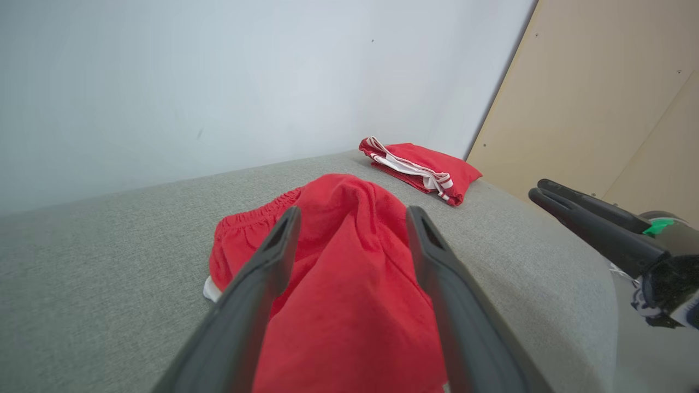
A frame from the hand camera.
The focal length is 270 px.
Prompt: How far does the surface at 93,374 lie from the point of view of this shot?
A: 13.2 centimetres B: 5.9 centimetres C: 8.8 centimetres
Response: A: 13.2 centimetres

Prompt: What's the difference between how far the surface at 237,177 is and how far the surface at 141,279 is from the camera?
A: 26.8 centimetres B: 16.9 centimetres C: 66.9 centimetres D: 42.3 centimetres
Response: B: 16.9 centimetres

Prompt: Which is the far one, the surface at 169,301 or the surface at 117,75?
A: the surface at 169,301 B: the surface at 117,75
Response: B: the surface at 117,75

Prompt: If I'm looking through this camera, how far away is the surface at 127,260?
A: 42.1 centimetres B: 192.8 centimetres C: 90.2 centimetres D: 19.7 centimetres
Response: D: 19.7 centimetres

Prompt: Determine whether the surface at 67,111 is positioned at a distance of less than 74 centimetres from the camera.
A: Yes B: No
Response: A: Yes

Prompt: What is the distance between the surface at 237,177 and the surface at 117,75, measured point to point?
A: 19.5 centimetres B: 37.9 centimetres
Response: A: 19.5 centimetres

